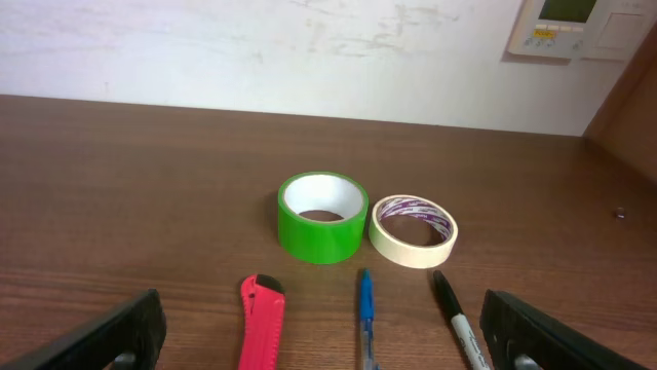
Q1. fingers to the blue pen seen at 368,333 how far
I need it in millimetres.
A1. around 189 millimetres

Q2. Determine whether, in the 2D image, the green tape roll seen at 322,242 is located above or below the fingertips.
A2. above

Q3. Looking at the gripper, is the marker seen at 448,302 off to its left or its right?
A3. right

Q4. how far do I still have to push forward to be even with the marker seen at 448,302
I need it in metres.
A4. around 0.150 metres

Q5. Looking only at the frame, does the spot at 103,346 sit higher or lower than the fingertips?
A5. lower

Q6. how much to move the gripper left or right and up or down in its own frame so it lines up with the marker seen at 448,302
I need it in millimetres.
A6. 106 millimetres right; 144 millimetres down

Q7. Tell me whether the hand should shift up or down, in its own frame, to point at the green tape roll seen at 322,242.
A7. down

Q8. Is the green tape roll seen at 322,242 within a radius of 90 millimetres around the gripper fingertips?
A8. no

